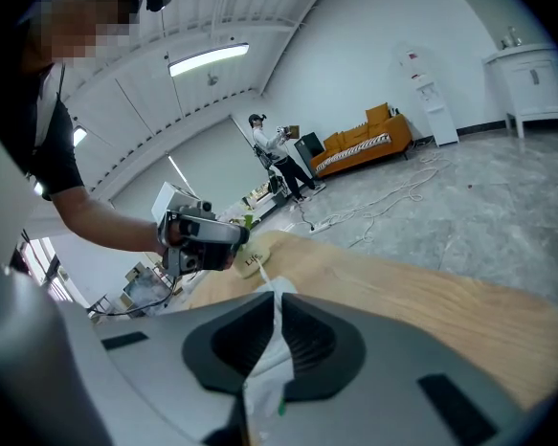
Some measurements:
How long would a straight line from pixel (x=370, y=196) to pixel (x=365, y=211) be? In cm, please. roughly 26.8 centimetres
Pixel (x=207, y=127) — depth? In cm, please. Estimated at 281.0 centimetres.
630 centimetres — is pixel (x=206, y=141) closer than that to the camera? yep
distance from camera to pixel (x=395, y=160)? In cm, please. Roughly 156.2 centimetres from the viewpoint.
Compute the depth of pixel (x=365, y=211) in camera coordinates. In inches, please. Maybe 44.6 inches.
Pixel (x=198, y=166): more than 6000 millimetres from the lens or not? nope
